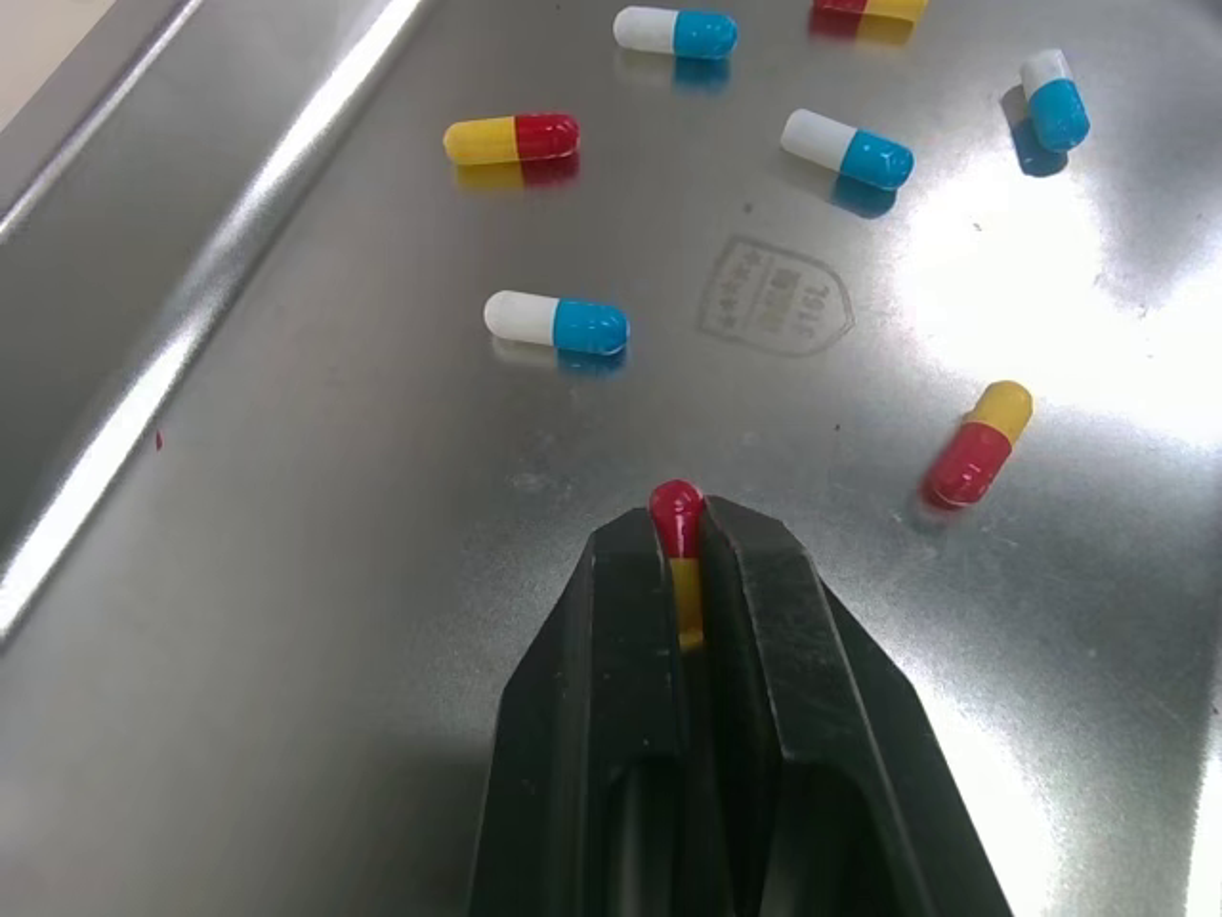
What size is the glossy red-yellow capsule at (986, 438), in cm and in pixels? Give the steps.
Physical size ≈ 2.1 cm
Endpoints: (941, 506), (1021, 386)
Size in the image = sqrt((1021 - 941)^2 + (506 - 386)^2) = 144 px
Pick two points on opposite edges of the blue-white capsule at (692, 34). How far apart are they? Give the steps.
Physical size ≈ 2.3 cm
Endpoints: (613, 27), (736, 38)
Size in the image = sqrt((736 - 613)^2 + (38 - 27)^2) = 123 px
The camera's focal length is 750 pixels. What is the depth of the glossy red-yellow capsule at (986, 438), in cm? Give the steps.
Distance from the camera = focal length * physical size / size in the image = 750 * 2.1 / 144 = 10.9 cm
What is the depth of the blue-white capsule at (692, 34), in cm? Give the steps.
Distance from the camera = focal length * physical size / size in the image = 750 * 2.3 / 123 = 14.0 cm
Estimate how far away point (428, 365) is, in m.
0.115
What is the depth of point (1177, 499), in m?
0.102
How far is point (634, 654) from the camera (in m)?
0.067
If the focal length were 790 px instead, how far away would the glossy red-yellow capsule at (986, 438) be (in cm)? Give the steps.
Distance from the camera = focal length * physical size / size in the image = 790 * 2.1 / 144 = 11.5 cm
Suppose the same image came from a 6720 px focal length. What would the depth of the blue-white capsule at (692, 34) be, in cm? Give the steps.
Distance from the camera = focal length * physical size / size in the image = 6720 * 2.3 / 123 = 125.7 cm
